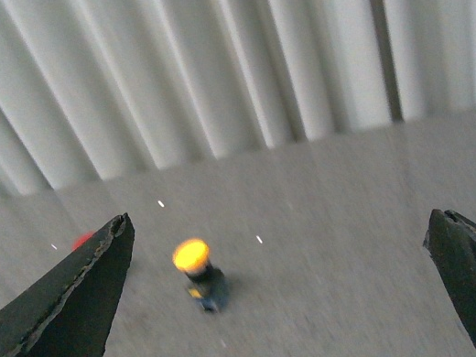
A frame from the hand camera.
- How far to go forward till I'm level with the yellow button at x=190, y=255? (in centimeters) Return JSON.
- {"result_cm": 19.2}
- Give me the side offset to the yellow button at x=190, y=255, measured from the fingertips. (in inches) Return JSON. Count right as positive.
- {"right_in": -2.3}
